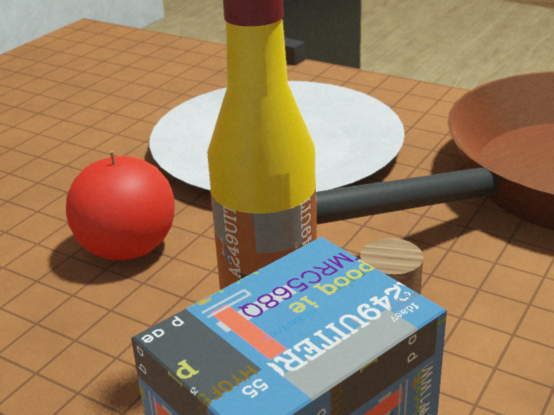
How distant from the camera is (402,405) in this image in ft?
0.991

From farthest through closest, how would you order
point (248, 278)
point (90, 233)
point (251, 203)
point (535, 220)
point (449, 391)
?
point (535, 220), point (90, 233), point (449, 391), point (251, 203), point (248, 278)

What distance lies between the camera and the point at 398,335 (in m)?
0.284

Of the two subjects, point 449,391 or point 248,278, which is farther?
point 449,391

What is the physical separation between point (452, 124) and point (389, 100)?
15.7 cm

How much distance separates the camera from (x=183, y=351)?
282mm

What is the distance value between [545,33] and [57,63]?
2.310 metres

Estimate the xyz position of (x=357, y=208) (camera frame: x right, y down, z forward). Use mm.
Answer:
(54, 1, 547)

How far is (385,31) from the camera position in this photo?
2952mm

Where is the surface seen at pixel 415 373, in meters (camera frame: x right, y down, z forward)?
(0.050, 0.060, 0.298)

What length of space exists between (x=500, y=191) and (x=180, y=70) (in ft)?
1.413

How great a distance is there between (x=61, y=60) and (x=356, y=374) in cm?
77.8

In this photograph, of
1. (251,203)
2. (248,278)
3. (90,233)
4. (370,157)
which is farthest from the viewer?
(370,157)

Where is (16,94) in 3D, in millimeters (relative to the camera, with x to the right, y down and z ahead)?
(-280, -121, 879)

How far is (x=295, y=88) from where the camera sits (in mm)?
826

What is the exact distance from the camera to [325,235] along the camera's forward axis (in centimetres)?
62.6

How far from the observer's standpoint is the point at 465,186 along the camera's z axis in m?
0.594

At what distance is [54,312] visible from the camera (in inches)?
21.98

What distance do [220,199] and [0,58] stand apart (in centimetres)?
62.9

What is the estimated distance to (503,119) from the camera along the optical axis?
75.0cm

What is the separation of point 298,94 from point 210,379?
578 mm
